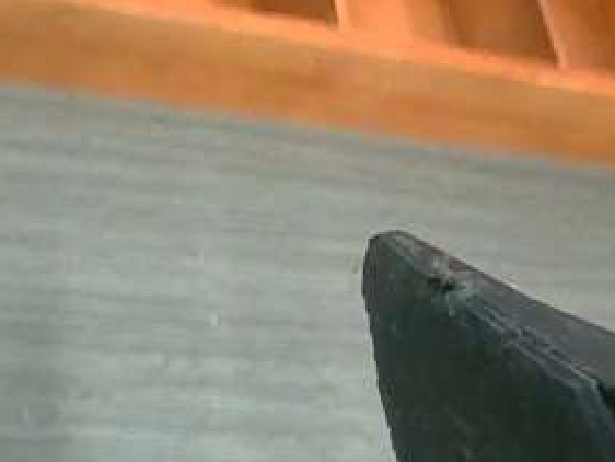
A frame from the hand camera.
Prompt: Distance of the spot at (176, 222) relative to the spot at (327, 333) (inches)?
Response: I get 2.3in.

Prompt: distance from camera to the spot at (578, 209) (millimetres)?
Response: Maybe 386mm.

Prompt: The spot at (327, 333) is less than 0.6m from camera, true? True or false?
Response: True

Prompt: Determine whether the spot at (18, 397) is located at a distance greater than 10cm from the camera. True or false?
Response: True

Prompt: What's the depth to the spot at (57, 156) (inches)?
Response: The depth is 11.3in.

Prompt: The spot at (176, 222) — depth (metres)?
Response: Roughly 0.298m.

